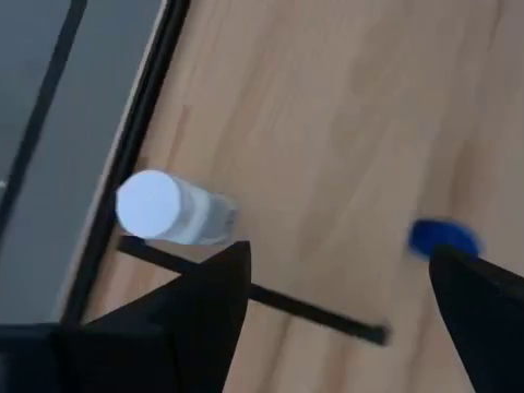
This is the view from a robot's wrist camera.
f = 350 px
> What's the straight-line gap from fingertip to the white bottle at (165, 209)? Reply in plain English.
roughly 13.1 centimetres
